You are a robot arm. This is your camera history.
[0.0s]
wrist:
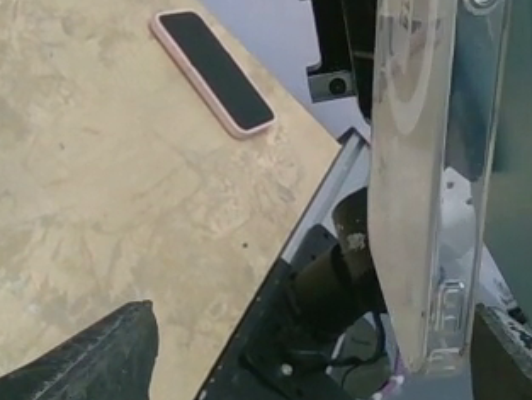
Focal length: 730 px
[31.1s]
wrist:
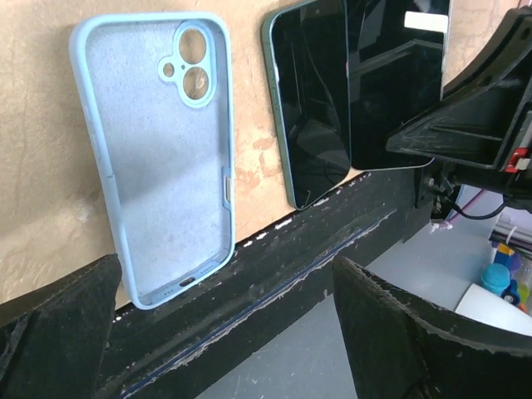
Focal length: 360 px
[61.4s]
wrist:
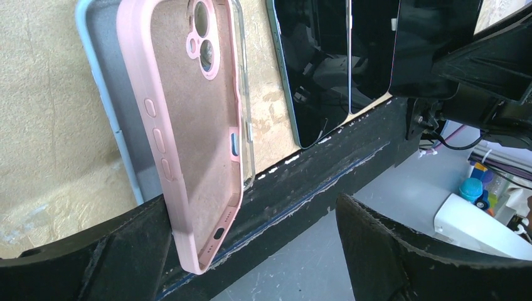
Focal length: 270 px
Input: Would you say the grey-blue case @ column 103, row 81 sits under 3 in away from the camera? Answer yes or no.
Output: No
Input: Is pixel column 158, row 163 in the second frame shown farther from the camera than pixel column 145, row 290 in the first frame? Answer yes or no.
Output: No
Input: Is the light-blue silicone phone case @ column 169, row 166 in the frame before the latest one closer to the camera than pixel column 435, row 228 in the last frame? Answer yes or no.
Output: Yes
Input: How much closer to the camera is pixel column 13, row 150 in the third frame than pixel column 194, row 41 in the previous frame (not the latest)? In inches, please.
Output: 1.7 in
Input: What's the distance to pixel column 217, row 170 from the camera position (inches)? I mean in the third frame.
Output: 6.6 in
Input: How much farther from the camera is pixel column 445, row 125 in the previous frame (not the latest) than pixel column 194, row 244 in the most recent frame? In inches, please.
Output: 5.7 in
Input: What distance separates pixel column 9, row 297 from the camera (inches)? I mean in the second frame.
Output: 6.5 in
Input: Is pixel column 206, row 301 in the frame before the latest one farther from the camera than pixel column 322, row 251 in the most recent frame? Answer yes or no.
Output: No
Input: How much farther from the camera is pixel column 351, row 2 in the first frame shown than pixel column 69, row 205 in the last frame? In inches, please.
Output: 2.9 in
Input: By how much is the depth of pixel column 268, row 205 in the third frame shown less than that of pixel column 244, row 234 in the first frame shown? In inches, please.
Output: 15.2 in
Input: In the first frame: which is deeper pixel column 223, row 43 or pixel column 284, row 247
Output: Pixel column 223, row 43
